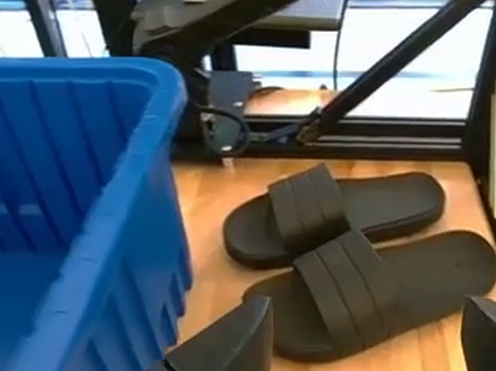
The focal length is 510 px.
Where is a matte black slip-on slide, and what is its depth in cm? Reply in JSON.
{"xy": [315, 206], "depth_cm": 50.0}
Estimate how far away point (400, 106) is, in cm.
68.5
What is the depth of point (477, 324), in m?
0.095
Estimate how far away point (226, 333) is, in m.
0.084
